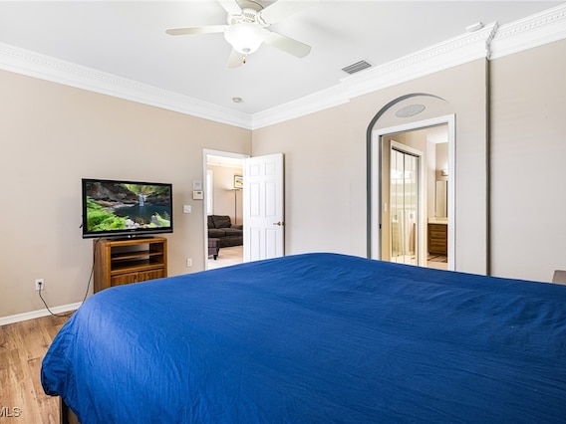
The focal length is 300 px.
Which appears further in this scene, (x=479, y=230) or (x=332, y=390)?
(x=479, y=230)

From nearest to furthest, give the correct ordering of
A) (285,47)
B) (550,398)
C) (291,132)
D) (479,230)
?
(550,398) < (285,47) < (479,230) < (291,132)

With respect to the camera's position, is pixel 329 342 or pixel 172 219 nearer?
pixel 329 342

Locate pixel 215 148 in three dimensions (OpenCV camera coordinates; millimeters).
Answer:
(-1072, -1002, 4698)

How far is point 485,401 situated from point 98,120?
4.16m

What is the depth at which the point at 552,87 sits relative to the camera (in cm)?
264

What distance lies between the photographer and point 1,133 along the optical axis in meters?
2.85

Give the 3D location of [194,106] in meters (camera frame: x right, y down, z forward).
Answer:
(-1.31, -1.56, 4.38)

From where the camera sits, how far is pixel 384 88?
11.7 ft

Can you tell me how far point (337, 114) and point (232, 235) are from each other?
501 centimetres

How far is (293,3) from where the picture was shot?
194 centimetres

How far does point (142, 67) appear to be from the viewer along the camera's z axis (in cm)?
332

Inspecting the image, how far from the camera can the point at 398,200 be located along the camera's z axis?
187 inches

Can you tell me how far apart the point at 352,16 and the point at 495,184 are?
2.00m

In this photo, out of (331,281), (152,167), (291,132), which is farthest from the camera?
(291,132)

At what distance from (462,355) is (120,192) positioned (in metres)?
3.50

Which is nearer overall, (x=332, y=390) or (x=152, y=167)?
(x=332, y=390)

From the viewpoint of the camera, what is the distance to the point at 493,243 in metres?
2.91

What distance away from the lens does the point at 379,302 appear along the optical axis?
126 cm

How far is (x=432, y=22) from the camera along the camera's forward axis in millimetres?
2682

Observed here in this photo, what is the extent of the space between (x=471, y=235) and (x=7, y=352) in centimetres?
417

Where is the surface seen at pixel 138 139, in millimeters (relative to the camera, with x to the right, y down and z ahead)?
(-1900, -945, 3837)

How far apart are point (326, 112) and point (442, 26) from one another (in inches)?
68.8
